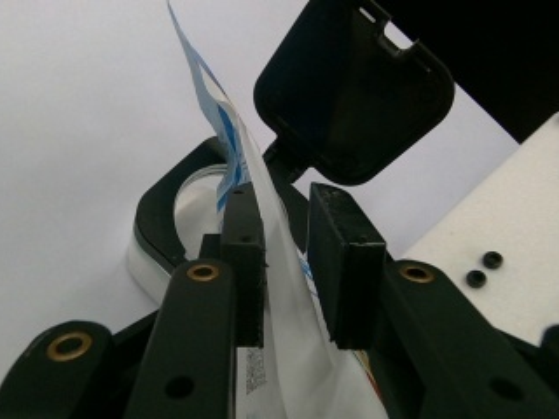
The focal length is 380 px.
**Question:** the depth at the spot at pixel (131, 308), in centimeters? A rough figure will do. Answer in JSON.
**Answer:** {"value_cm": 22}

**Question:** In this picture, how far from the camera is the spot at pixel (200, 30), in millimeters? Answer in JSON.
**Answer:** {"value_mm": 324}

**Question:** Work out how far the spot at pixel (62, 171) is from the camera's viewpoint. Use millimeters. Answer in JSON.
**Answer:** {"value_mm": 230}

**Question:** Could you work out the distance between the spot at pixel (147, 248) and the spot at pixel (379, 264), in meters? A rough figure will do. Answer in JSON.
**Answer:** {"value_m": 0.11}

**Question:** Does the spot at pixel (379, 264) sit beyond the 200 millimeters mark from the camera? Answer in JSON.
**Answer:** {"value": false}

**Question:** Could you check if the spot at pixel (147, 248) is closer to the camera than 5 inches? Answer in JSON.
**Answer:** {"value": false}

